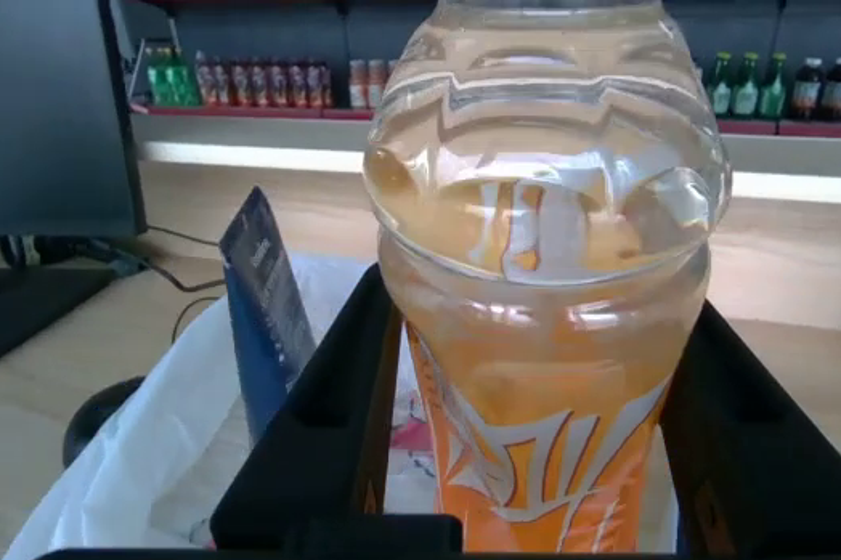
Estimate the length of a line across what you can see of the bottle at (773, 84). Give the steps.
Actual size ≈ 18.6 cm
Edges: (769, 119), (777, 54)
Apparent size = sqrt((777 - 769)^2 + (119 - 54)^2) = 65 px
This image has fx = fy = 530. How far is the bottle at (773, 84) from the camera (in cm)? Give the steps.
Distance = focal length * actual size / apparent size = 530 * 18.6 / 65 = 151.7 cm
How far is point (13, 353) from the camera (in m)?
0.484
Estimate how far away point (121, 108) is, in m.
0.431
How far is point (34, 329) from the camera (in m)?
0.506
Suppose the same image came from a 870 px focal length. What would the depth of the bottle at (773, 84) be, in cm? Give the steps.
Distance = focal length * actual size / apparent size = 870 * 18.6 / 65 = 249.0 cm
